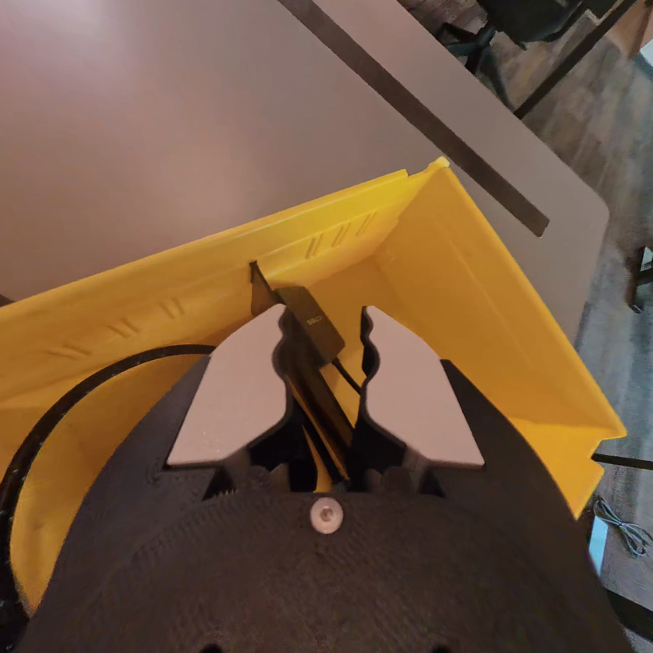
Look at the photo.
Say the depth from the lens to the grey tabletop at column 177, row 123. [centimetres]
24.8 centimetres.
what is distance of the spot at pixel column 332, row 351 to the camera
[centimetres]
15.1 centimetres.
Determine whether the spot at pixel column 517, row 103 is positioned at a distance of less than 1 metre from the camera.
No.
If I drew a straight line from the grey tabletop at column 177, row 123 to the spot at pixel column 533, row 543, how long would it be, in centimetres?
34.4 centimetres.
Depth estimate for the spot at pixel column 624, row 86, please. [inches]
99.6 inches.
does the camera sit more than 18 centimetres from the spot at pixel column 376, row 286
Yes.
